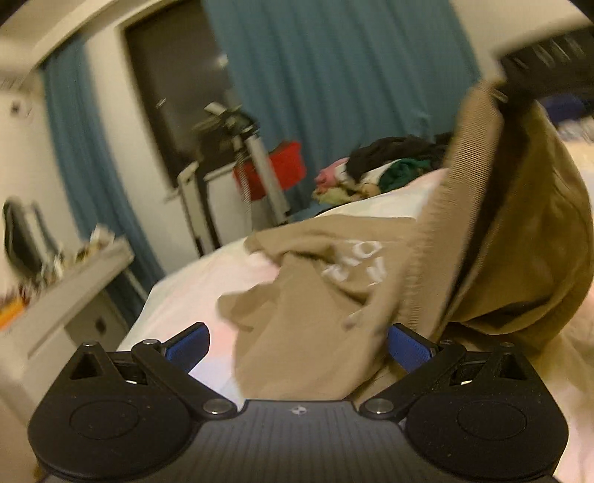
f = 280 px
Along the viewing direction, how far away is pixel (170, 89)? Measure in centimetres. 161.1 centimetres
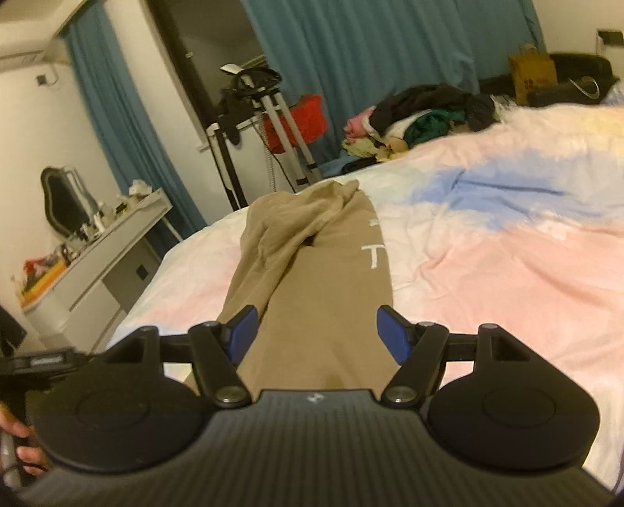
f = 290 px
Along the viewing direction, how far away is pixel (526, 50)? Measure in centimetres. 87.4 centimetres
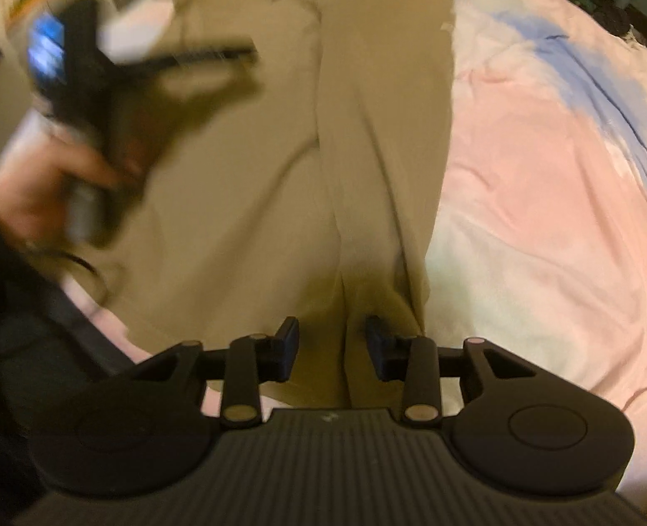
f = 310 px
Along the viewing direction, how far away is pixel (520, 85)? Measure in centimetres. 22.1 centimetres
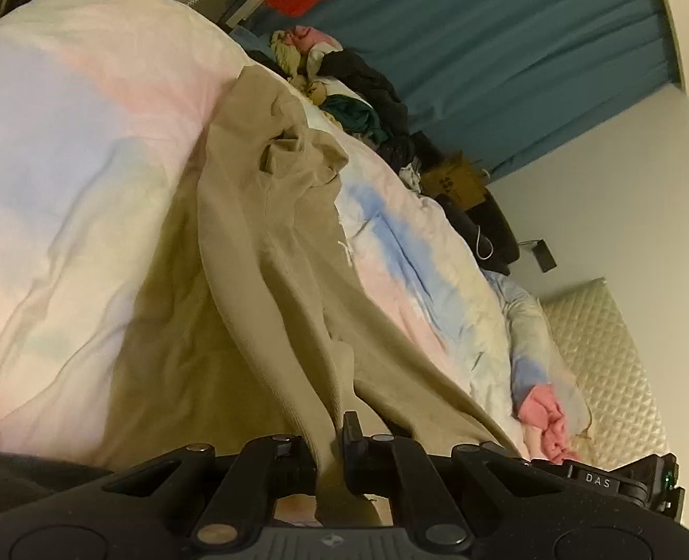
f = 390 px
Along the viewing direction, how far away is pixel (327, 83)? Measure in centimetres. 137.1 centimetres
